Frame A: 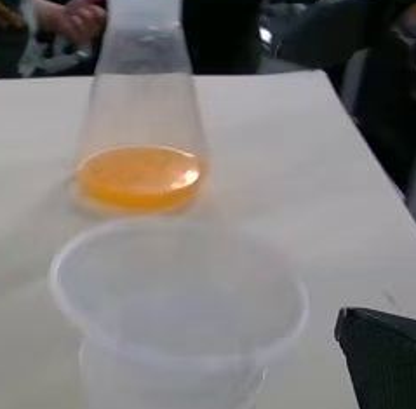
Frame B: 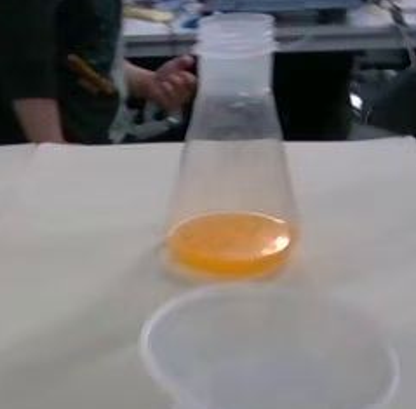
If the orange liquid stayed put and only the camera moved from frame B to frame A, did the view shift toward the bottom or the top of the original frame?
the bottom

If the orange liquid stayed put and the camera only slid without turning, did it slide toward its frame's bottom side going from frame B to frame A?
yes

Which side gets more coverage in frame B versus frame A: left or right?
left

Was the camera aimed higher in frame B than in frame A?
yes

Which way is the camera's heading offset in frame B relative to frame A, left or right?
left

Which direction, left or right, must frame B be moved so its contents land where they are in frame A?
left

